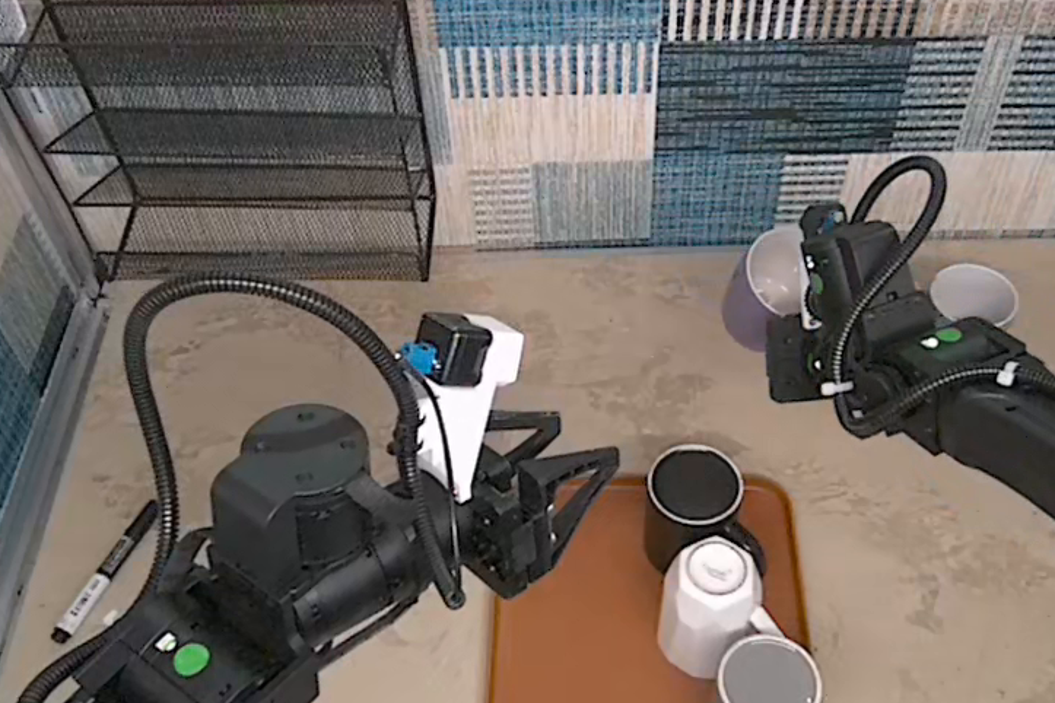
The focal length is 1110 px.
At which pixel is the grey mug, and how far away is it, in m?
(769, 689), 0.793 m
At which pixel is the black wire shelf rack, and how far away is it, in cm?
(161, 89), 110.6 cm
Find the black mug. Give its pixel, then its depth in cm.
(693, 489), 92.2 cm
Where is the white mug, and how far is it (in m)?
(712, 587), 0.848 m
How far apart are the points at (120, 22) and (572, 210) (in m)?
0.490
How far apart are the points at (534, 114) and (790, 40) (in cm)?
26.5
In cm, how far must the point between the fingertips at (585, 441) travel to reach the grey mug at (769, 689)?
26.7
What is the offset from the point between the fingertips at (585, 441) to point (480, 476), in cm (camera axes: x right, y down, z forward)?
-5.6, 1.3, -7.7
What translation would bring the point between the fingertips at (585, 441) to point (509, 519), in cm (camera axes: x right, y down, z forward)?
-3.9, 3.3, -9.4
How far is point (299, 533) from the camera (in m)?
0.492
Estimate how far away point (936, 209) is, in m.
0.715
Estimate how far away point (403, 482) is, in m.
0.564
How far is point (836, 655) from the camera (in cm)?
93.8
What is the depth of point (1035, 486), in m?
0.606
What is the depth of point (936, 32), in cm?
107.2
